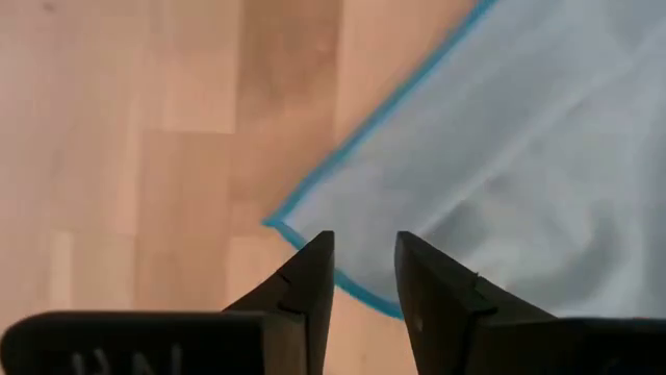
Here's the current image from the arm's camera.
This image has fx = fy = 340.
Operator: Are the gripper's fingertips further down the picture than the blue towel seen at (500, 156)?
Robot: Yes.
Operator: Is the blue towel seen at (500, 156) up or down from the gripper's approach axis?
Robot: You'd move up.
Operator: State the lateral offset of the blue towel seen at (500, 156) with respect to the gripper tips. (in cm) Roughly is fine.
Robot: 6 cm right, roughly.
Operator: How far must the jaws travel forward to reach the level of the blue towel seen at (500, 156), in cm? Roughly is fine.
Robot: Estimated 4 cm.
